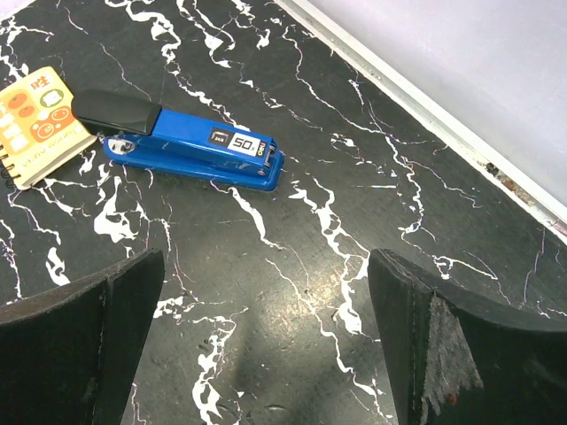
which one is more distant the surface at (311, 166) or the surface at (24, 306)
surface at (311, 166)

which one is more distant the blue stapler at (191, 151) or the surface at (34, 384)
blue stapler at (191, 151)

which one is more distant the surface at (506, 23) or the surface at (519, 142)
surface at (519, 142)

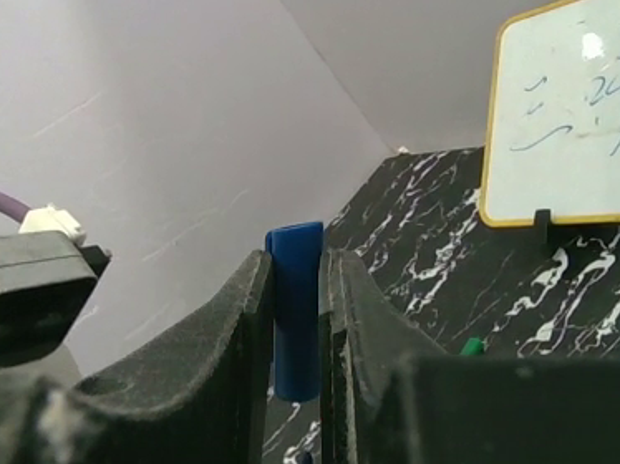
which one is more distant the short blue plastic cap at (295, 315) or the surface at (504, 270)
surface at (504, 270)

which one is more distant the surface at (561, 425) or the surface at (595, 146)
surface at (595, 146)

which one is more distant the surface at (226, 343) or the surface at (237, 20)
surface at (237, 20)

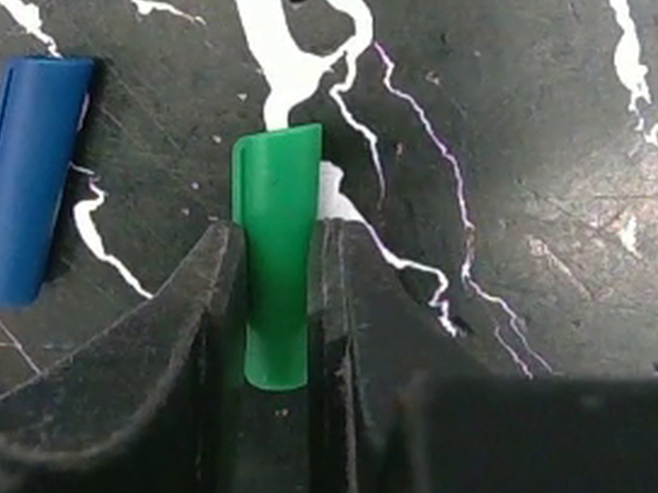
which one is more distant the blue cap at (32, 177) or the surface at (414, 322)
blue cap at (32, 177)

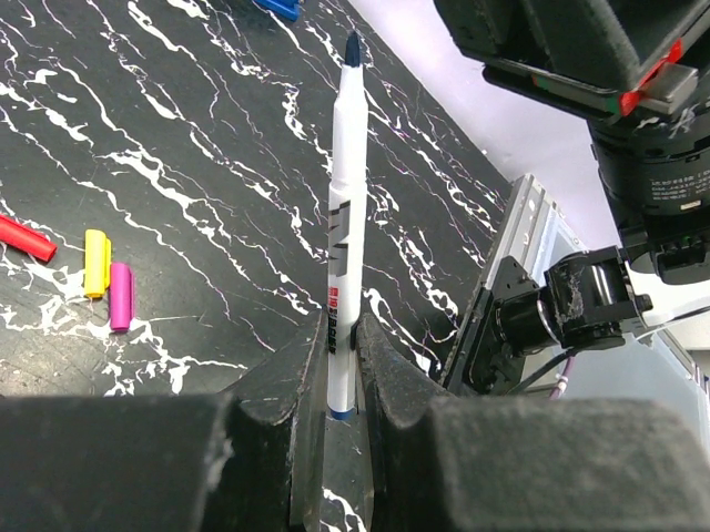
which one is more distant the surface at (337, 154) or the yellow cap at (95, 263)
yellow cap at (95, 263)

